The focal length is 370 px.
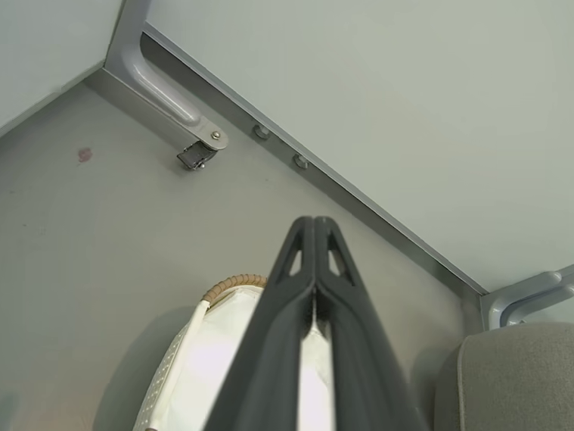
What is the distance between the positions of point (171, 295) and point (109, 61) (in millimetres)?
337

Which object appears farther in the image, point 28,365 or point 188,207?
point 188,207

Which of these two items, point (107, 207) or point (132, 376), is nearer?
point (132, 376)

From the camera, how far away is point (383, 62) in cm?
55.3

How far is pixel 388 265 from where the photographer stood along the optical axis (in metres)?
0.81

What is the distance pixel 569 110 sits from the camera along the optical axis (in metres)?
0.53

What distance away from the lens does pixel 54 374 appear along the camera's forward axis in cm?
39.9

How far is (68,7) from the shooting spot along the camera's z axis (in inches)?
14.15

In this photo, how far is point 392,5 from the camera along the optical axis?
49.4 centimetres

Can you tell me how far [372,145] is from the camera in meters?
0.66

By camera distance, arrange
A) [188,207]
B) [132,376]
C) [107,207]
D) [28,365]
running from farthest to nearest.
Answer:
[188,207]
[107,207]
[132,376]
[28,365]

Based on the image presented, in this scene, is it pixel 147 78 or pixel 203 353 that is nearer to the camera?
pixel 203 353

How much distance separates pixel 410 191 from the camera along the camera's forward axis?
71.0 centimetres

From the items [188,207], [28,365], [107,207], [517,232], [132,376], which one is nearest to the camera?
[28,365]

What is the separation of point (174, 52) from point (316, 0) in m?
0.27

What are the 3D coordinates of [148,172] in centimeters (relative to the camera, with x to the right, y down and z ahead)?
(-21.2, -6.8, 57.9)

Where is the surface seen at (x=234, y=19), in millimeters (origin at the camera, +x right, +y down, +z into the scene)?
(-80, -306, 567)

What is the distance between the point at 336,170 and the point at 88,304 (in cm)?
47.4

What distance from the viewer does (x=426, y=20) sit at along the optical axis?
49.5cm

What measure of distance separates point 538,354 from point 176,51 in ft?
2.45

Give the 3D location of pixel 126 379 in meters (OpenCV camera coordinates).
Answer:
(-0.184, 0.189, 0.435)

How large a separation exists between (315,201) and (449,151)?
27.6cm

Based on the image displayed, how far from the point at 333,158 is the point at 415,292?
0.36 m
